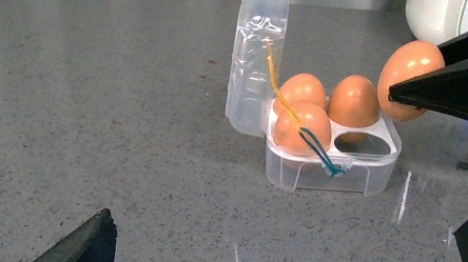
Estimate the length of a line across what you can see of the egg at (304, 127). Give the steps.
Physical size: about 3.9 cm
Edge pixels: (276, 125), (330, 129)
Size in pixels = sqrt((330 - 276)^2 + (129 - 125)^2) = 54 px
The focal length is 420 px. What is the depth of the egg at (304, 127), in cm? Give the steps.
Depth = focal length * physical size / size in pixels = 420 * 3.9 / 54 = 30.3 cm
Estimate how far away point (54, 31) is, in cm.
58.5
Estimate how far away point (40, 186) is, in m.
0.308
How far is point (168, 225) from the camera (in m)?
0.281
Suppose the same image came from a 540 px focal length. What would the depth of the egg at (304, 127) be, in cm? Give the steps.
Depth = focal length * physical size / size in pixels = 540 * 3.9 / 54 = 39.0 cm
